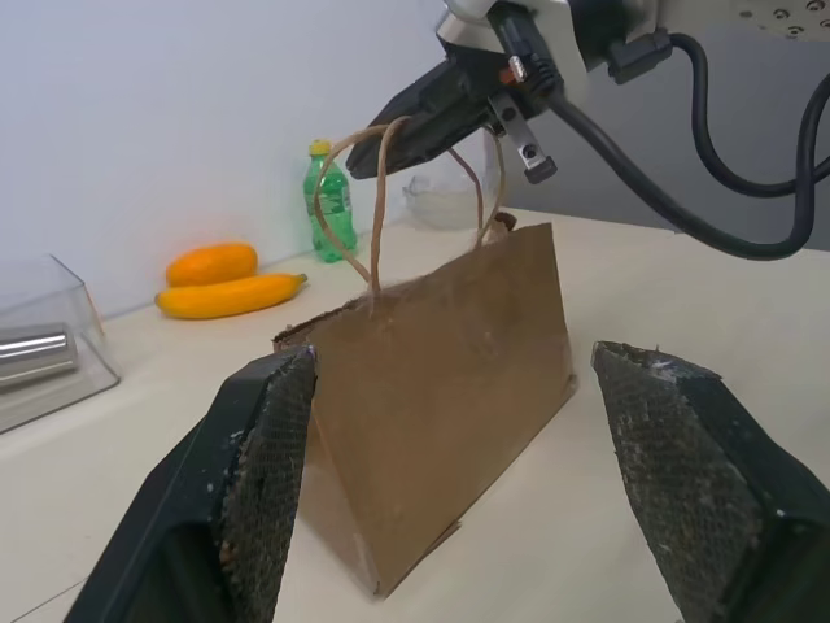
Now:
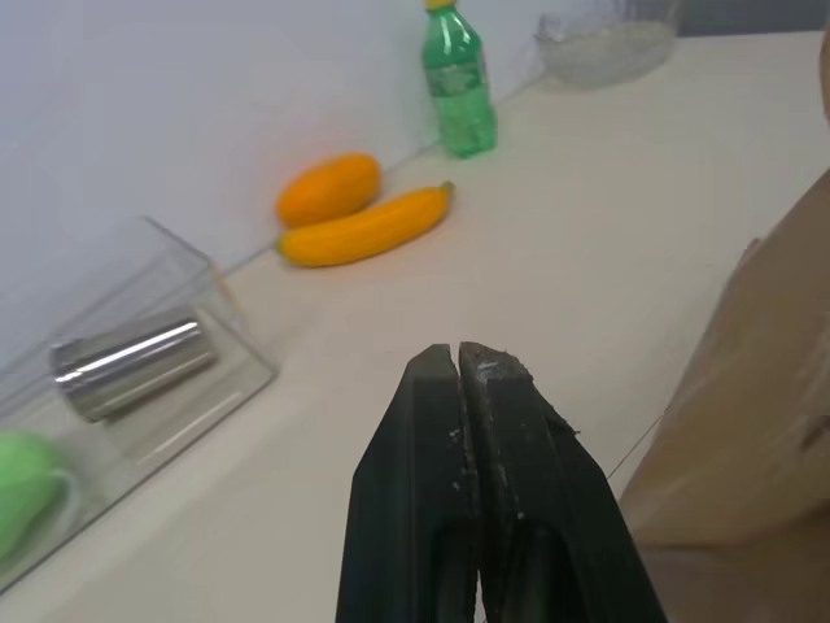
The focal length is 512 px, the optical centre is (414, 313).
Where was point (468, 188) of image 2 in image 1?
[319, 282]
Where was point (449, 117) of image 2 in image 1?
[318, 230]
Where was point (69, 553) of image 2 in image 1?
out of view
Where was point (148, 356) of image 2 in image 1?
[15, 355]
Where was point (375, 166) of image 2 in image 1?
[253, 256]
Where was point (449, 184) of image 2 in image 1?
[303, 276]
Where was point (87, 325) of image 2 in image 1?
out of view
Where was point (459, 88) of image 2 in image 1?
[327, 211]
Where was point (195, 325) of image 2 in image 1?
[63, 338]
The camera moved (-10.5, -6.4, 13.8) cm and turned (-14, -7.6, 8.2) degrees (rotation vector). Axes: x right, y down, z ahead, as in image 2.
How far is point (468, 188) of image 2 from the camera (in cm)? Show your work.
Same point in image 1: (319, 282)
Lens distortion: small
Without the rotation = (319, 282) rotated by (14, 7.6, -8.2) degrees = (373, 163)
Shift in x = 373 - 468 = -95 px
Pixels from centre = 373 - 414 = -41 px
Depth = (focal length · move right - pixels from centre · move ahead) / shift = (512 · (-10.5) - (-41) · 13.8) / (-95) = (-5376 - (-565.8)) / (-95) = -4810.2 / (-95) = 50.6 cm
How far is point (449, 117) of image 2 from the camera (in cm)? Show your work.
Same point in image 1: (318, 230)
Lens distortion: small
Without the rotation = (318, 230) rotated by (14, 7.6, -8.2) degrees = (362, 108)
Shift in x = 362 - 449 = -87 px
Pixels from centre = 362 - 414 = -52 px
Depth = (focal length · move right - pixels from centre · move ahead) / shift = (512 · (-10.5) - (-52) · 13.8) / (-87) = (-5376 - (-717.6)) / (-87) = -4658.4 / (-87) = 53.5 cm
